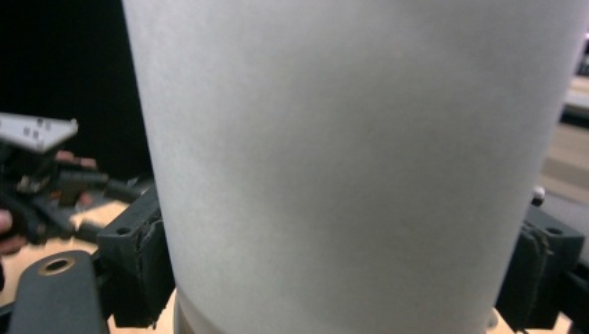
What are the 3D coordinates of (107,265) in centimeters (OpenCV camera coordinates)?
(-4.0, 2.1, 6.5)

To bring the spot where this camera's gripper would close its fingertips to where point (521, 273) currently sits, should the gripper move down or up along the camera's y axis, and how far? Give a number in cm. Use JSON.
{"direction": "down", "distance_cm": 1.8}

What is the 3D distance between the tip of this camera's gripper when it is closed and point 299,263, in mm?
60

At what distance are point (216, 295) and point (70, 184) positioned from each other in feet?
1.149

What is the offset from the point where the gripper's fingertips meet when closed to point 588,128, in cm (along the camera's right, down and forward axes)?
(111.4, -15.1, 103.4)

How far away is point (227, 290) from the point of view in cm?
5.9

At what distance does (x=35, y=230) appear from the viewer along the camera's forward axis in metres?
0.271

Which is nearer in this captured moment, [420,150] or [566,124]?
[420,150]

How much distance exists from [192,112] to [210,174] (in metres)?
0.011

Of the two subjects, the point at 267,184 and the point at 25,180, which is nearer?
the point at 267,184

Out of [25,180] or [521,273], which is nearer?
[521,273]

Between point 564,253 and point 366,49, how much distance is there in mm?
62

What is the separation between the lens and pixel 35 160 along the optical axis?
28.8 centimetres

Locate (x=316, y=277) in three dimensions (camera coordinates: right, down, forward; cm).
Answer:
(0.4, 2.0, 5.4)

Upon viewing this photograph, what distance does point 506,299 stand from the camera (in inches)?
2.89

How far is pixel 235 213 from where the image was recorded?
0.175 ft

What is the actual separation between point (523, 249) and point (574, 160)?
5.061 feet

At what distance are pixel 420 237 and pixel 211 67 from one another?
0.043 meters

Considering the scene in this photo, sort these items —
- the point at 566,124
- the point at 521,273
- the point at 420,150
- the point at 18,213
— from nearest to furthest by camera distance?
the point at 420,150, the point at 521,273, the point at 18,213, the point at 566,124

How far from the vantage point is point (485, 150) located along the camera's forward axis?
0.149 feet

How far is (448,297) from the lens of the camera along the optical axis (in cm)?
5.6

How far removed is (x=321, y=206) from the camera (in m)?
0.050

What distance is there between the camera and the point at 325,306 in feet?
0.182

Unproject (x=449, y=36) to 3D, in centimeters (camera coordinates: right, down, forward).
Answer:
(2.0, -1.7, 3.9)

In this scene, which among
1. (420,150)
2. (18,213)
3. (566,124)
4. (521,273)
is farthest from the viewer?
(566,124)

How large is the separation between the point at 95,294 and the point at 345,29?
6.2 cm

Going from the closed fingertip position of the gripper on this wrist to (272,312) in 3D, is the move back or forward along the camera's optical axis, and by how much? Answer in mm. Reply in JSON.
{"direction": "back", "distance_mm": 55}
